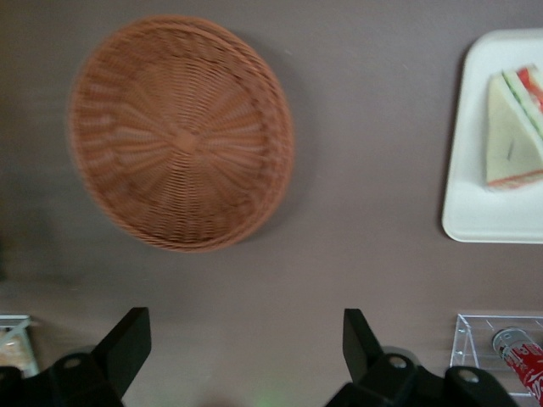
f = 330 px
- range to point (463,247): 0.476 meters.
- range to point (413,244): 0.482 meters.
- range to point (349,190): 0.467 meters.
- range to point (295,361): 0.564 meters.
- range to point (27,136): 0.490 meters.
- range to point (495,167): 0.427 meters.
